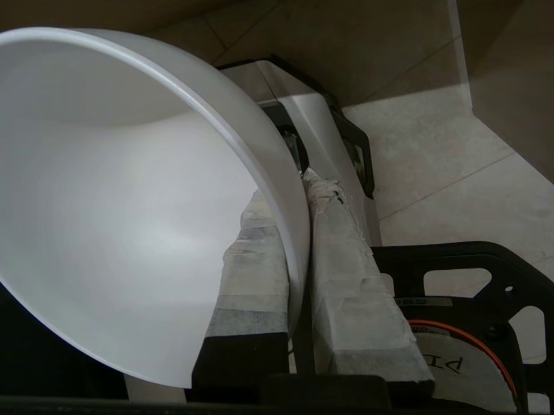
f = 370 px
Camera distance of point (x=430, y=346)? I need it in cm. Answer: 24.5cm.
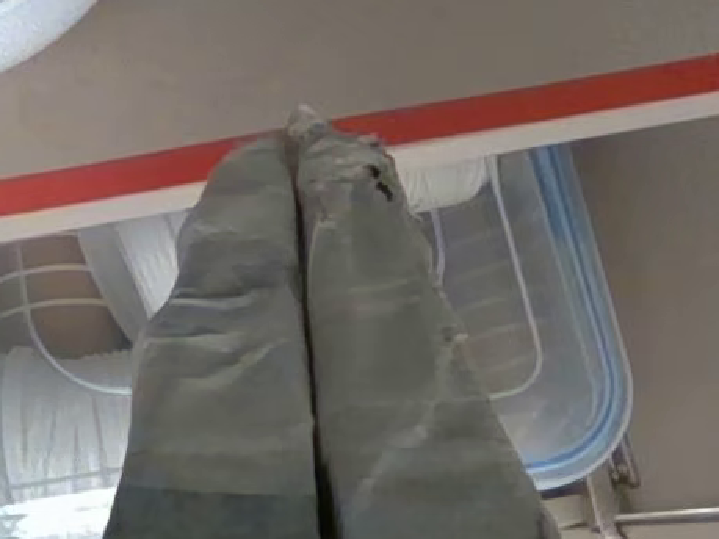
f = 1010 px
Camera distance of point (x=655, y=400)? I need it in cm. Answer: 46.8cm.
